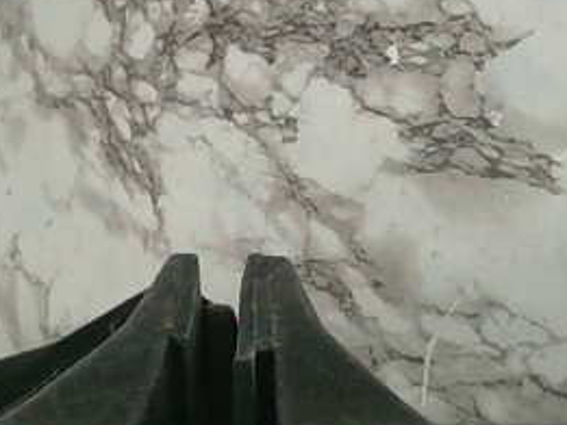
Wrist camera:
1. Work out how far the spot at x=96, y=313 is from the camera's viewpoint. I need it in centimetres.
44.1 cm.
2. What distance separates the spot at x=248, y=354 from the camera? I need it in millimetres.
97 mm.
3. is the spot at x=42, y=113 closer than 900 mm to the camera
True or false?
True.
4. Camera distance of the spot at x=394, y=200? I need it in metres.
0.323 m.
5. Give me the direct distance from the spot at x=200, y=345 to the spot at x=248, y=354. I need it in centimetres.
1.3 cm.
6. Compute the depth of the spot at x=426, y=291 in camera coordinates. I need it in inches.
12.1 in.
